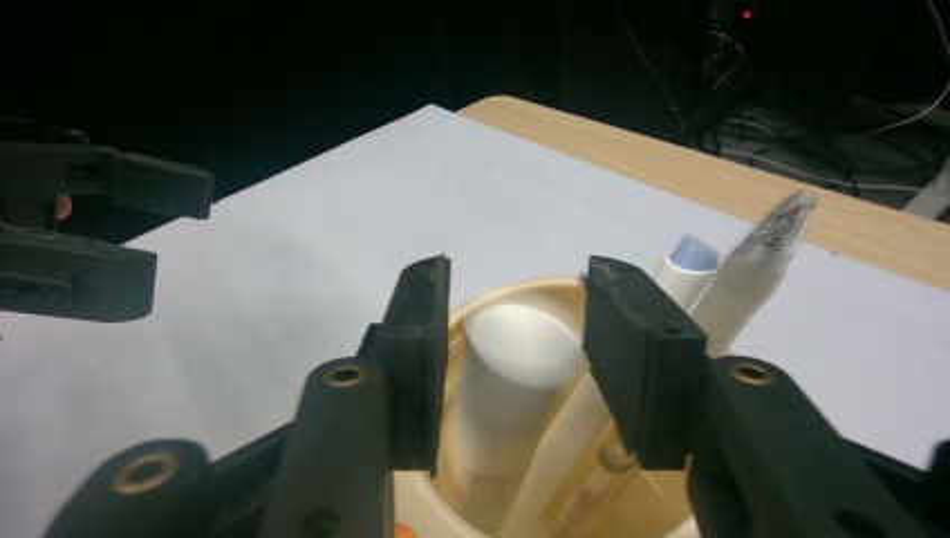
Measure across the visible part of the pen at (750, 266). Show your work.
Real span: about 1.1 cm
Opposite edges: (732, 253), (777, 286)
Span in the image = sqrt((777 - 732)^2 + (286 - 253)^2) = 56 px
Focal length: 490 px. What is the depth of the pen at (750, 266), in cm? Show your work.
Distance = focal length * real span / span in the image = 490 * 1.1 / 56 = 9.6 cm
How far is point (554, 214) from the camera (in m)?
0.349
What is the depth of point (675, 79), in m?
1.387
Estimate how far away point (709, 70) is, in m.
1.608
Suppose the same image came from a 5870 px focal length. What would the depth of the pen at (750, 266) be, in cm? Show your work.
Distance = focal length * real span / span in the image = 5870 * 1.1 / 56 = 115.3 cm
